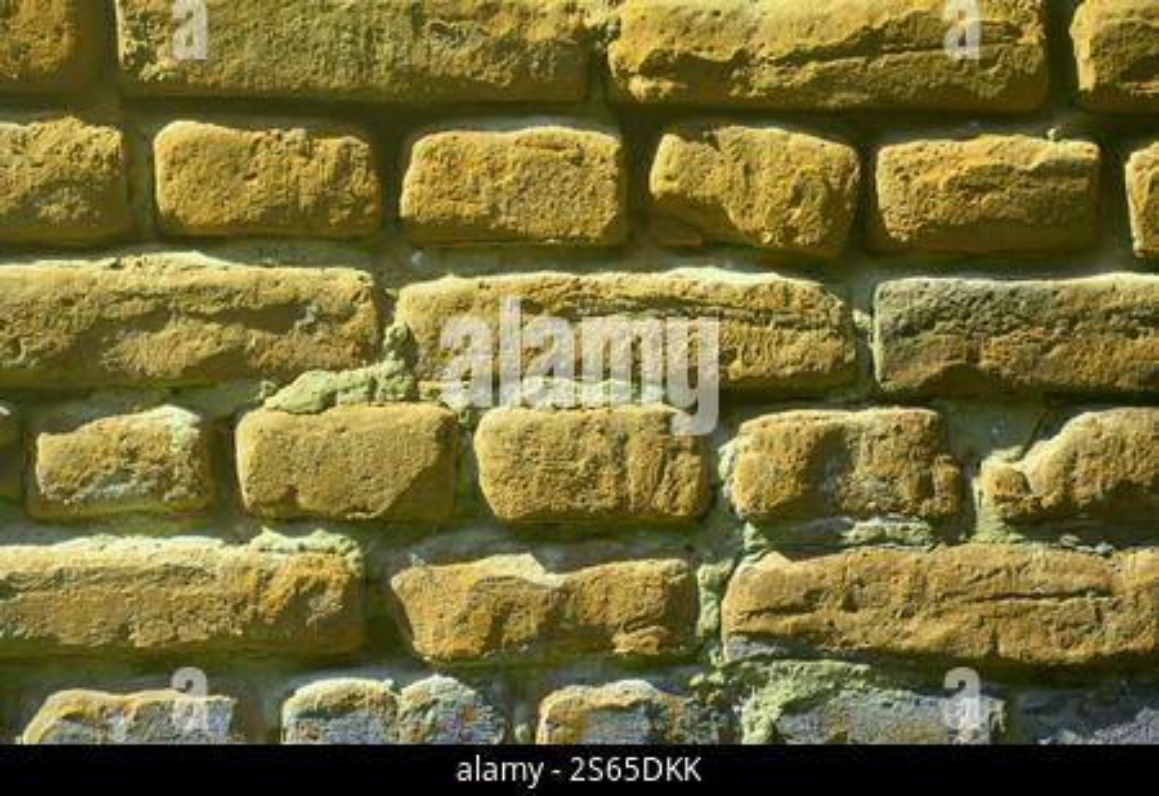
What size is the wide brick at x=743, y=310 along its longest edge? 0.24 metres.
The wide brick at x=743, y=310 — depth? 1.39 metres.
